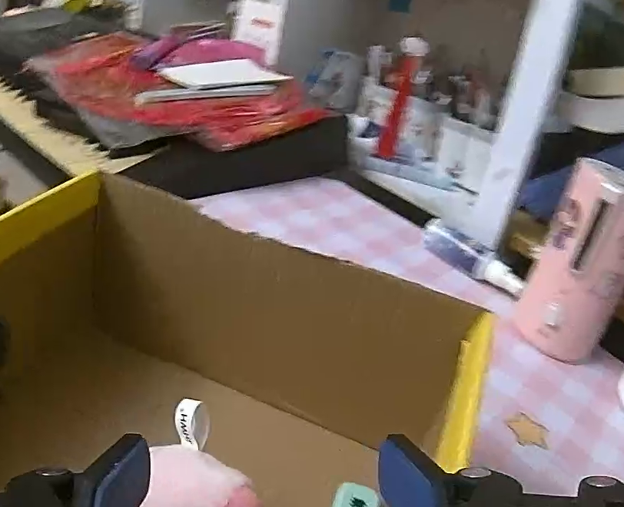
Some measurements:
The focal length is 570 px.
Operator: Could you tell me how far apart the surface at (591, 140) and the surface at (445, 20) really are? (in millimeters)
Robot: It's about 410 millimeters.
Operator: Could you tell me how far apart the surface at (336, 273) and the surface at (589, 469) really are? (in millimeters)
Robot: It's about 244 millimeters.
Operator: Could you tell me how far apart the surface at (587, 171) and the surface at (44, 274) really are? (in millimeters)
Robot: It's about 404 millimeters.
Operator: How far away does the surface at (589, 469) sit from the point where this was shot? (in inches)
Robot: Around 14.0 inches.
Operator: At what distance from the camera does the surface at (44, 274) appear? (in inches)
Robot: I'd say 11.7 inches.
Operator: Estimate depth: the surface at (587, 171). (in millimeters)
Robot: Approximately 427 millimeters.
